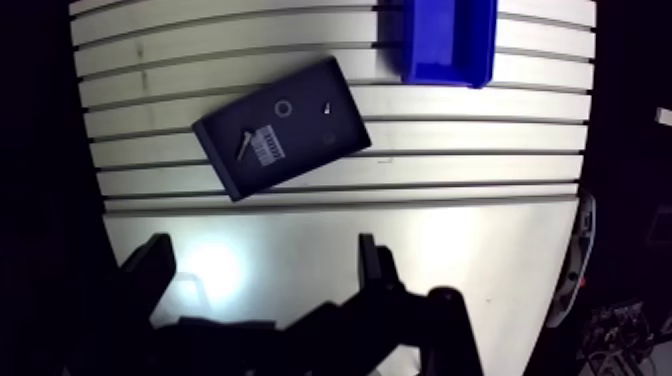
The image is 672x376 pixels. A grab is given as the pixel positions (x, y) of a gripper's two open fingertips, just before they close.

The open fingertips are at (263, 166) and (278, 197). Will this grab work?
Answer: Yes

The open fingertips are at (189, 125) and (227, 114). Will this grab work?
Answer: No

